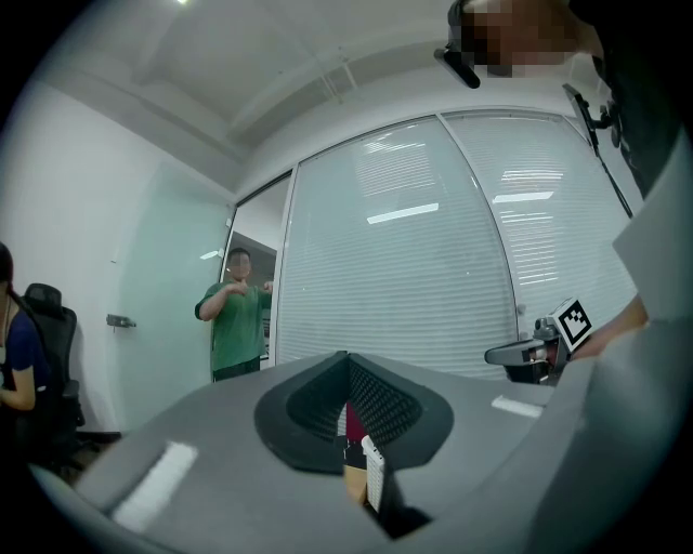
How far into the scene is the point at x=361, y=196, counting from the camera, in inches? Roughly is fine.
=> 33in or so.
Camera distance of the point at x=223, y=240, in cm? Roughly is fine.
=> About 147cm from the camera.
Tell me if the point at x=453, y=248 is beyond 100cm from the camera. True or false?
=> false
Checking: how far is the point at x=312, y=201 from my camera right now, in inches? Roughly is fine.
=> The point at x=312, y=201 sits about 39in away.
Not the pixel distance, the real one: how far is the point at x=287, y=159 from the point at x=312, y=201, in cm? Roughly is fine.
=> The distance is about 77cm.
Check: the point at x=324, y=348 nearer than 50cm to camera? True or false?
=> false
